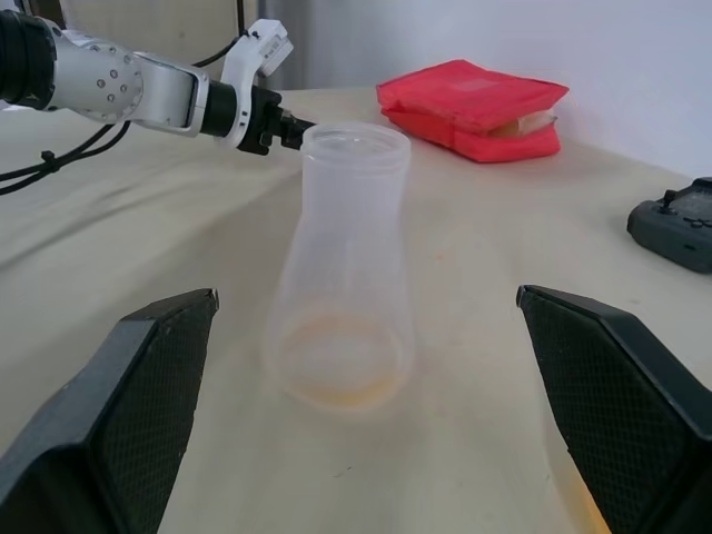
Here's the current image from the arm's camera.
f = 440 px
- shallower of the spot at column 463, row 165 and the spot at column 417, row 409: The spot at column 417, row 409.
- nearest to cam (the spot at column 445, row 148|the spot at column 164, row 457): The spot at column 164, row 457.
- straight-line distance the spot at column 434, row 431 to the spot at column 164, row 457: 18.1 centimetres.
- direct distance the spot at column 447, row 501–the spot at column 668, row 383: 16.1 centimetres.
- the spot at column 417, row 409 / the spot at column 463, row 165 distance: 42.2 centimetres.
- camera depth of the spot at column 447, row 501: 19.5 centimetres.
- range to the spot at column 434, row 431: 22.7 centimetres.
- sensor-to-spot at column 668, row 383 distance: 6.1 centimetres.
